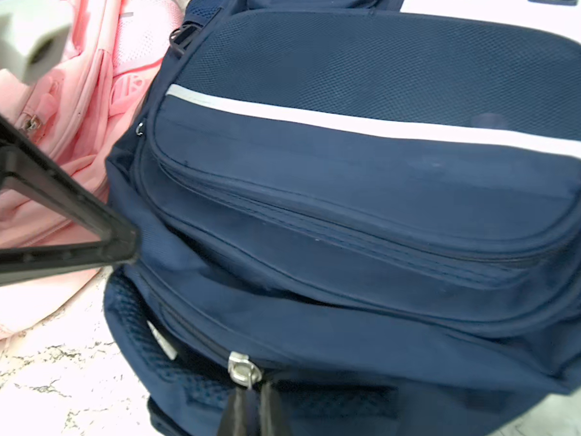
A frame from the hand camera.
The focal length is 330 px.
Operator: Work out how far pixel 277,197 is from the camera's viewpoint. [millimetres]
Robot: 146mm.
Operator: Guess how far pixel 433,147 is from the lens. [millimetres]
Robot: 141mm.
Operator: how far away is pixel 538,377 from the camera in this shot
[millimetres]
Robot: 131mm.
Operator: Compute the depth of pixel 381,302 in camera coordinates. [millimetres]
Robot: 134mm.
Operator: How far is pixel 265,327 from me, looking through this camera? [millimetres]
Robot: 138mm.
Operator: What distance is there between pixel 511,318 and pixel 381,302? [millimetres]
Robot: 46mm.
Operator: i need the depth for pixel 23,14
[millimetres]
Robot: 135mm.
